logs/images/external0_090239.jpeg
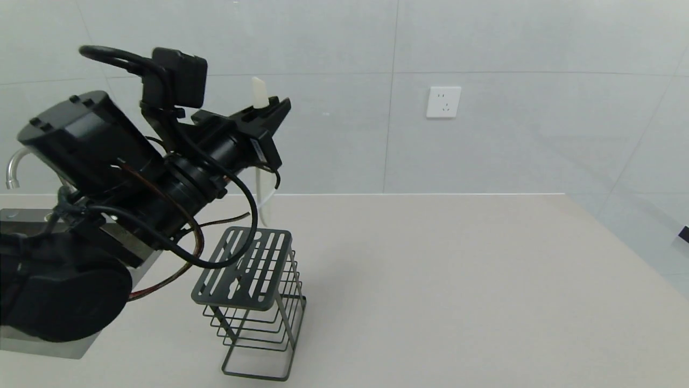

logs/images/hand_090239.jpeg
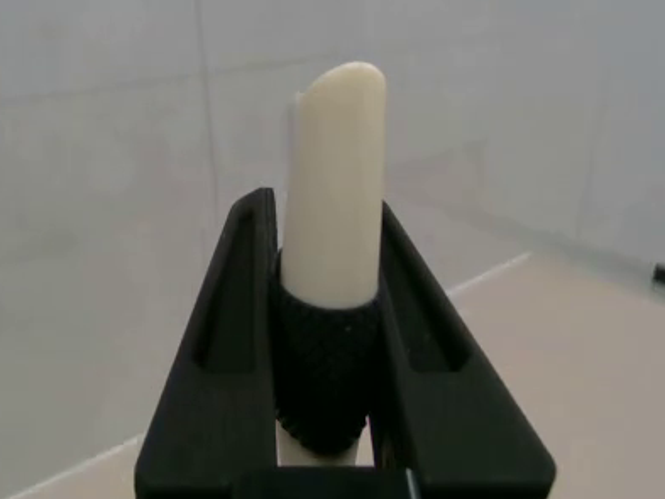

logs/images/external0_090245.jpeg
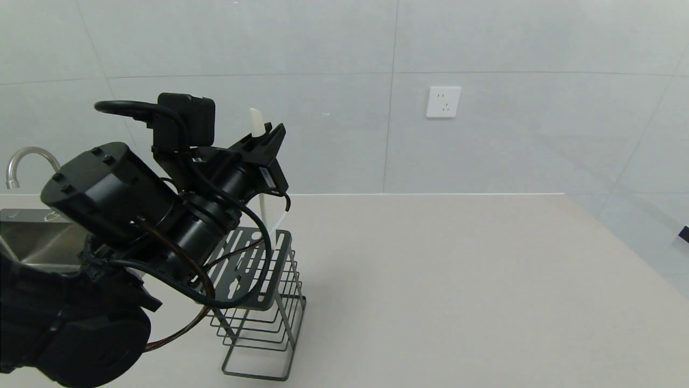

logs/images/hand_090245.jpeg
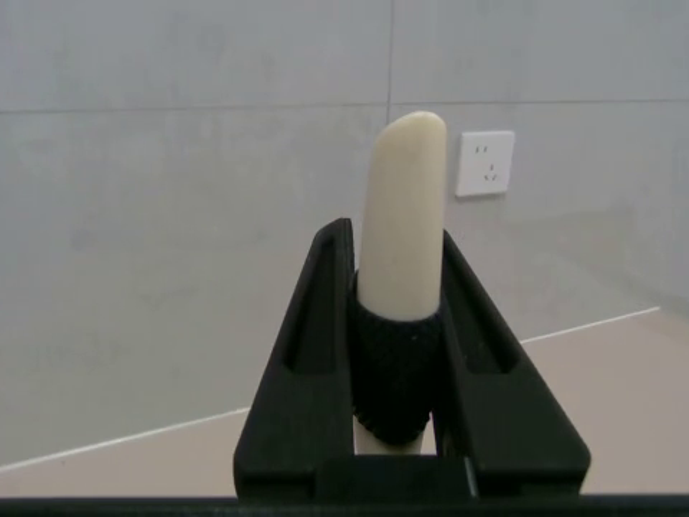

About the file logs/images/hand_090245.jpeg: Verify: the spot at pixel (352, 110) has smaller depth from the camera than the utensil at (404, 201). no
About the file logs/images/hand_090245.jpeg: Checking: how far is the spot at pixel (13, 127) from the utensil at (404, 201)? 49.3 centimeters
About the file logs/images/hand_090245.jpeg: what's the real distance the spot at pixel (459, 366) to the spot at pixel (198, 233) 50.6 centimeters
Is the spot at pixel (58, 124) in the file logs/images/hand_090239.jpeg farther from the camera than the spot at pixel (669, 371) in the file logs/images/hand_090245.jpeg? no
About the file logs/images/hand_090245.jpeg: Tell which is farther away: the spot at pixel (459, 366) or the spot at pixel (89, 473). the spot at pixel (89, 473)
